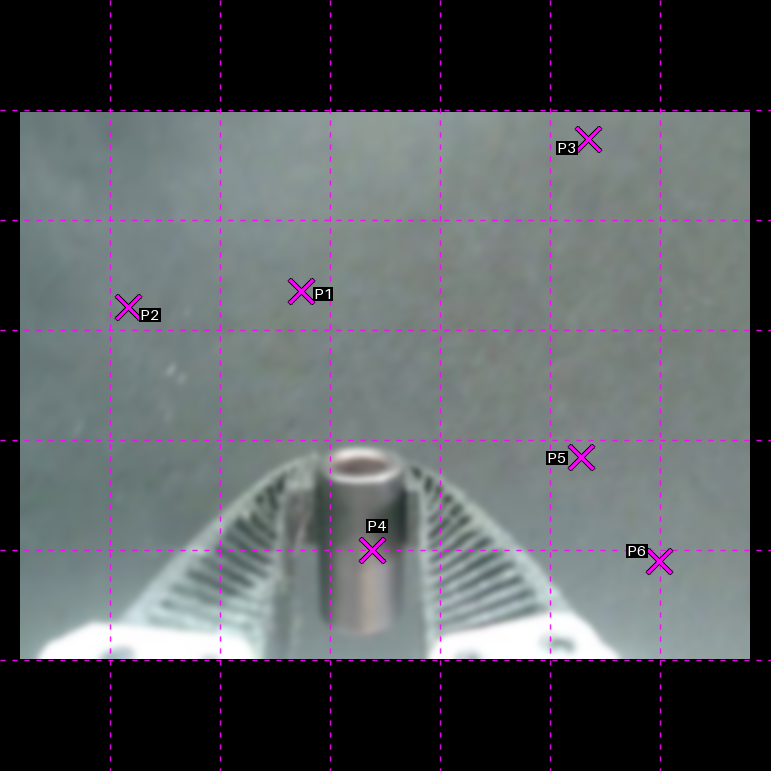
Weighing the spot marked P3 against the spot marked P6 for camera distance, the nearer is the spot marked P6.
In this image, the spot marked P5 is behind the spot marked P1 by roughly 3.1 centimetres.
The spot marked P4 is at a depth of 12.1 centimetres.
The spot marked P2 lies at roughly 17.3 centimetres from the camera.
